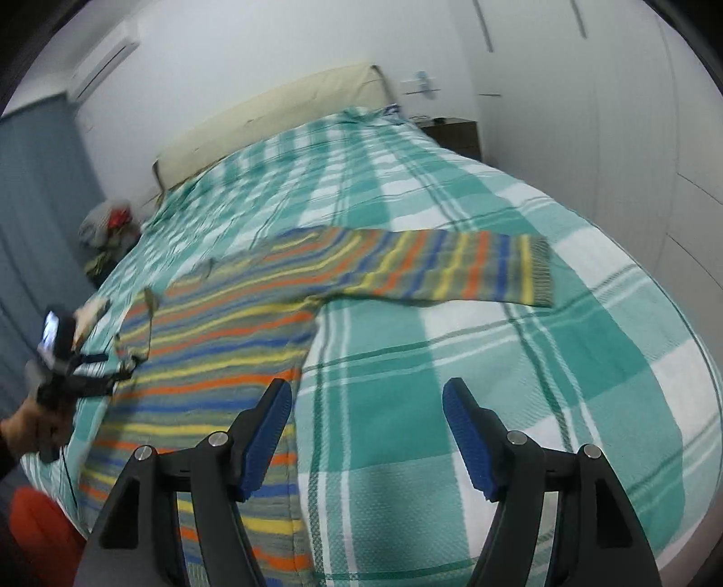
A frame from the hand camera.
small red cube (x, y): not in the image
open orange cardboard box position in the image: not visible
